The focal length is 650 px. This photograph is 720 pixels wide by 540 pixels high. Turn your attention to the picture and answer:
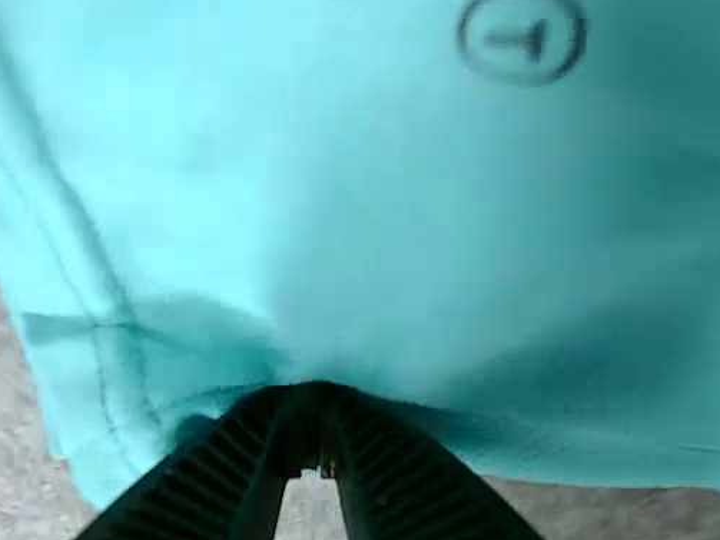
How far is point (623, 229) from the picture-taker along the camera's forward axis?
0.109 meters

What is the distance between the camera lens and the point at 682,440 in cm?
12.3

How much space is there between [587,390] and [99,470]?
0.322 ft

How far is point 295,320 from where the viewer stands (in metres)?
0.116

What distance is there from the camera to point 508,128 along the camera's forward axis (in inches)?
3.95

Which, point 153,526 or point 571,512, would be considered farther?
point 571,512

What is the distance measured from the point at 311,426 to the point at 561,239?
0.054 m

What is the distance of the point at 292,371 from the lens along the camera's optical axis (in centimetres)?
12.2

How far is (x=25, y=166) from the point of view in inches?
3.96

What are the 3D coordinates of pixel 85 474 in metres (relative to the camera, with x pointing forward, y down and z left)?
(0.134, 0.043, 0.057)

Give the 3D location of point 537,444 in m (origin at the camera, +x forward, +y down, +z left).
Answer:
(0.124, 0.033, -0.034)

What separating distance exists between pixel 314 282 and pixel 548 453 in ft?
0.183

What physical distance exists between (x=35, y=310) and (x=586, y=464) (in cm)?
10.5

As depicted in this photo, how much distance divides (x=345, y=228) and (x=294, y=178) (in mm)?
12

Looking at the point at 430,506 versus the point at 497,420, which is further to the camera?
the point at 497,420

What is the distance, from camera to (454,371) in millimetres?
121

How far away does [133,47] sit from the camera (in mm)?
91

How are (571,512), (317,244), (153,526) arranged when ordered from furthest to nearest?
(571,512)
(317,244)
(153,526)

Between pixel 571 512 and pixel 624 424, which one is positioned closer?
pixel 624 424

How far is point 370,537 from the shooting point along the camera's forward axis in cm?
8.5

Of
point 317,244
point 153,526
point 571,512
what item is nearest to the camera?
point 153,526

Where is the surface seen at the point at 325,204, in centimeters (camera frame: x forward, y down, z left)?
(10.5, -1.1, 0.6)

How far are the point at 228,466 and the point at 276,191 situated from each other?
1.70 inches
